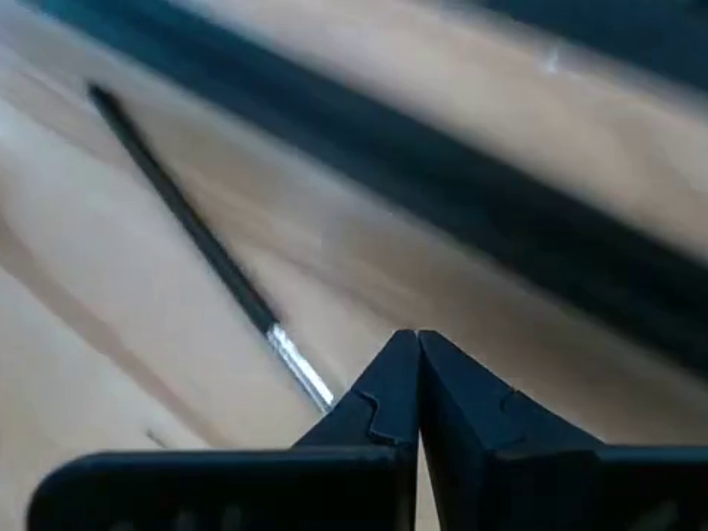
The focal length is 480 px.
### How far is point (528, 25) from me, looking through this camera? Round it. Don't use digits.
Ten centimetres.

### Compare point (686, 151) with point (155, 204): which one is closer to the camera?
Point (686, 151).

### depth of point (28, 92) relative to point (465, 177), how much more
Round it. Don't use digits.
Six centimetres.

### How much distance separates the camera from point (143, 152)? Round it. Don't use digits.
Fifteen centimetres.

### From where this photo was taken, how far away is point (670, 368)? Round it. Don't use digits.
Nine centimetres.

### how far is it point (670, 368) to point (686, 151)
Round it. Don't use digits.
Four centimetres.

